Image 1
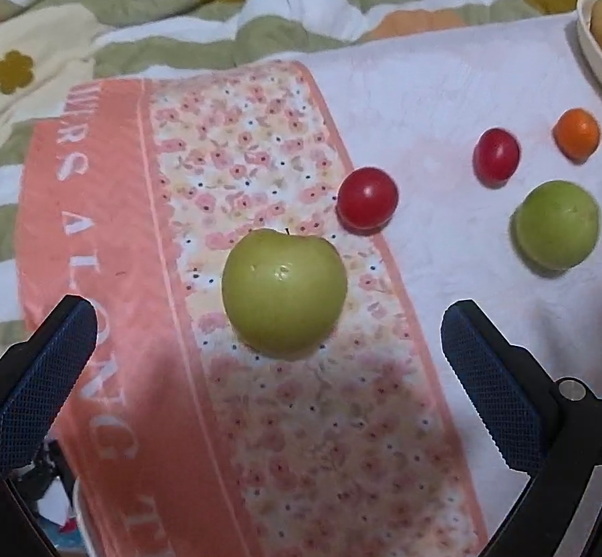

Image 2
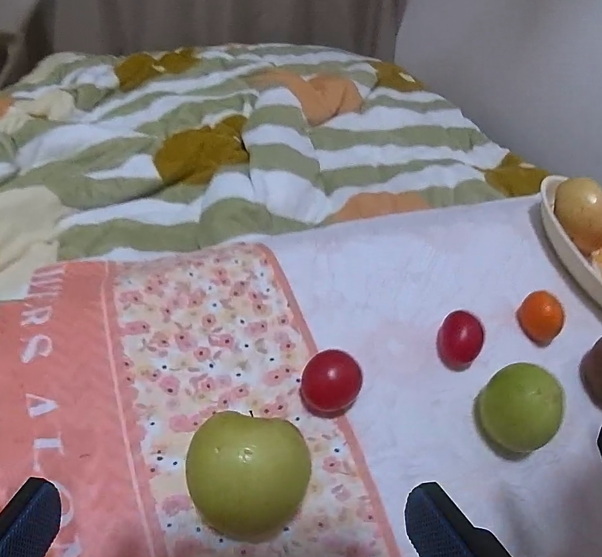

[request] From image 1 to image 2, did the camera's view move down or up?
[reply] Up.
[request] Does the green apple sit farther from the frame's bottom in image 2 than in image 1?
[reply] No.
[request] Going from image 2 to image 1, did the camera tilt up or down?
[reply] Down.
